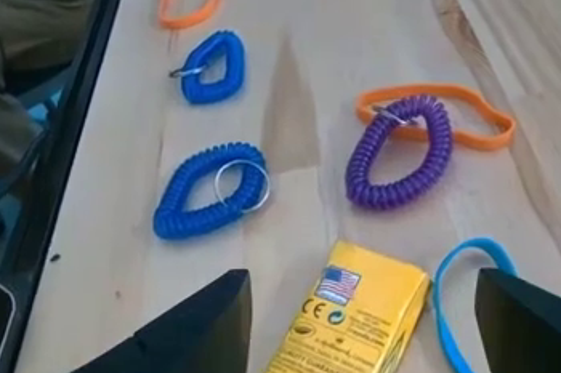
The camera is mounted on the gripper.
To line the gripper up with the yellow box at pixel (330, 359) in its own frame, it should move 0.009 m to the left and 0.055 m down.
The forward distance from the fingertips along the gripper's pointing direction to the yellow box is 0.046 m.
